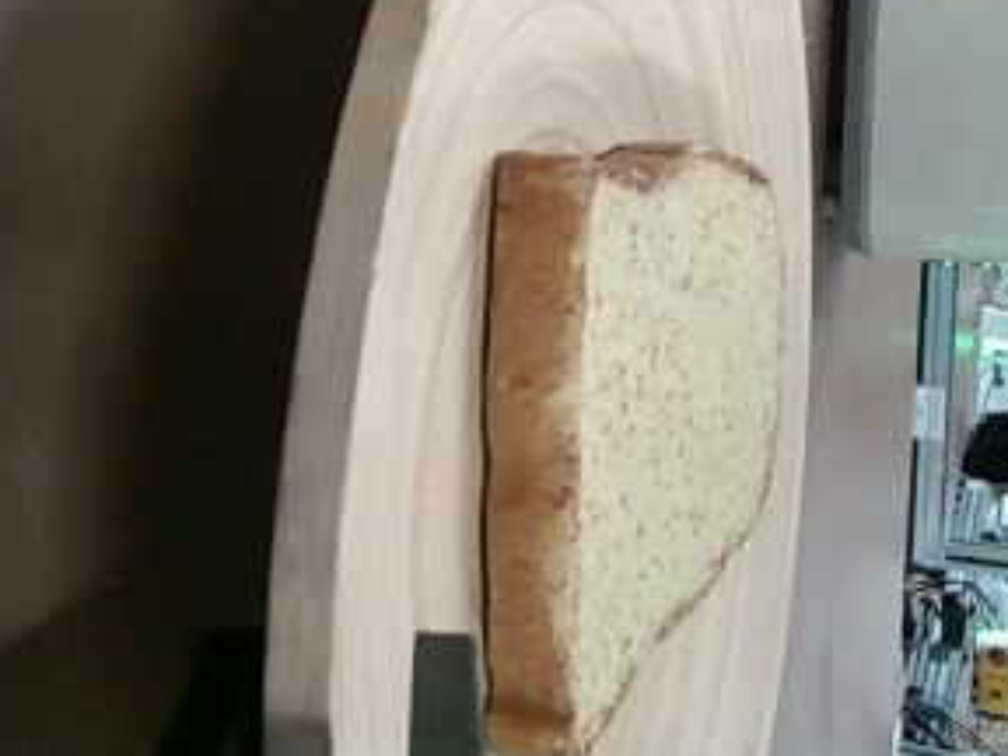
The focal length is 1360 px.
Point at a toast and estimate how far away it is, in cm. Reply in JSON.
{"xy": [645, 411], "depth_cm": 26.0}
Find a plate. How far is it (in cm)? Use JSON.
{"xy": [498, 64], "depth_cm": 22.3}
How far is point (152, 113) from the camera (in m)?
0.18
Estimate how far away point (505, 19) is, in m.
0.22
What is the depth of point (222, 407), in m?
0.20
